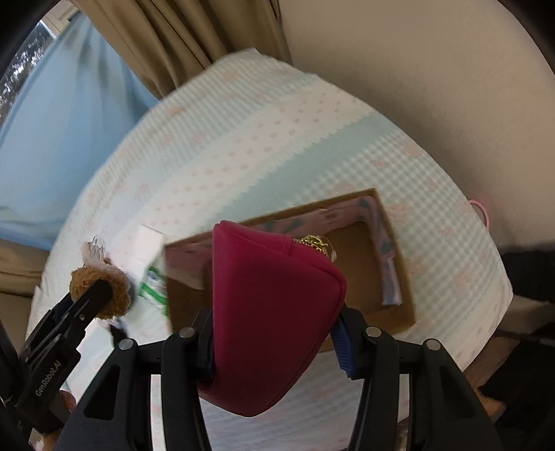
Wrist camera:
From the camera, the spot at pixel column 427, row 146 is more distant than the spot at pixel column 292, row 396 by 15.5 cm.
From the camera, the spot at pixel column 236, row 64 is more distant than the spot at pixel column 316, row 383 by 23.5 cm.
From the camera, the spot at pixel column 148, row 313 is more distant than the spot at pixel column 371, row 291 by 11.6 cm.
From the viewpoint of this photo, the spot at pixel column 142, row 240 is 43.2 cm away.
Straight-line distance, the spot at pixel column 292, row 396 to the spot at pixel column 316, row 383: 4.6 cm.
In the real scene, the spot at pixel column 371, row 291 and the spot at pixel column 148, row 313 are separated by 45.8 cm, point to point.
